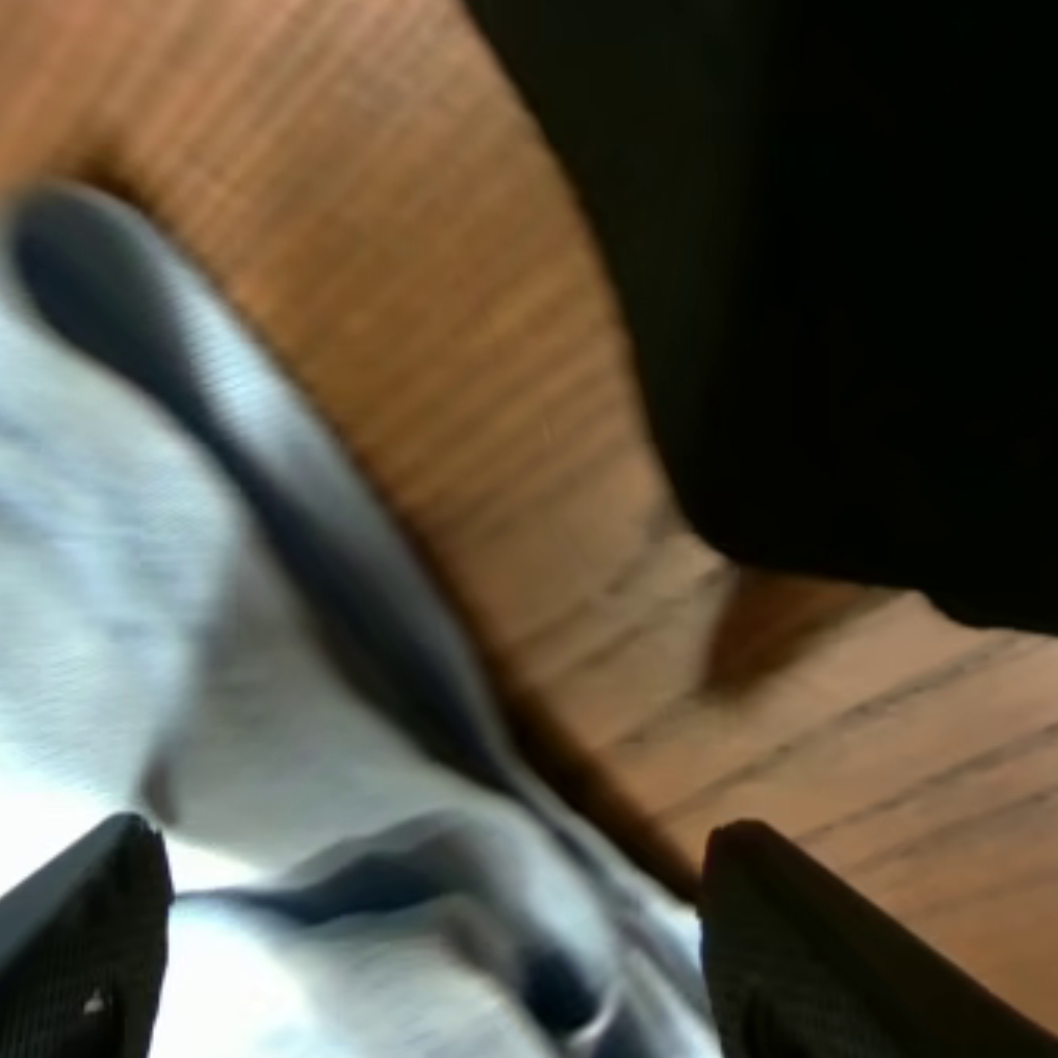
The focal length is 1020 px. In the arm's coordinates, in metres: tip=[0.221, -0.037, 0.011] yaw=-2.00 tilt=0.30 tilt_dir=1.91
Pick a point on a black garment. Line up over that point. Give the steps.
Black garment: at (1006, 188)
Where the gripper would land: (469, 718)
Error right in the image ~ 0.036 m
Error up in the image ~ 0.061 m
Image right, in the arm's axes = (cos(yaw), sin(yaw)) = (cos(-2.00), sin(-2.00)) = (-0.416, -0.909)
Image up, in the arm's axes = (-sin(yaw), cos(yaw)) = (0.909, -0.416)
Move = error right * image right + error up * image up = 0.036 * (-0.416, -0.909) + 0.061 * (0.909, -0.416) = (0.040, -0.058) m
New position = tip + move = (0.221, -0.037) + (0.040, -0.058) = (0.261, -0.095) m
Distance to move = sqrt(0.040**2 + (-0.058)**2) = 0.070 m
Lined up before the move (within 0.02 m)? 0.070 >= 0.02, so no
